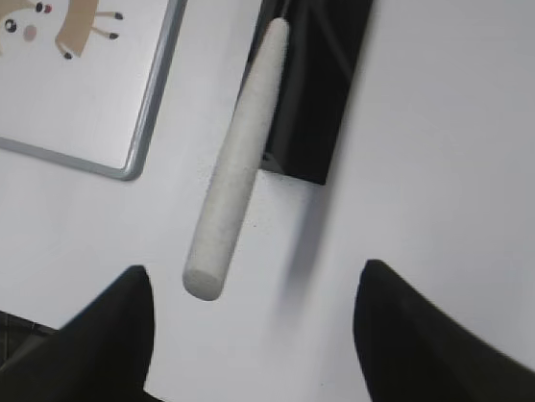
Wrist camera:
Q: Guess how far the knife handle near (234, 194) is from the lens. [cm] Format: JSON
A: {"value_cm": 20.0}
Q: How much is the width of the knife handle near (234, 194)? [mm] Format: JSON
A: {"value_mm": 18}
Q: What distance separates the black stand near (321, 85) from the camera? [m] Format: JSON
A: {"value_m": 0.339}
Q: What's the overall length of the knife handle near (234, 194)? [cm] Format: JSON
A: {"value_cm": 13.0}
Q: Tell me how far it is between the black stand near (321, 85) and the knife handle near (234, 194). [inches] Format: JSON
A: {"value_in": 6.7}
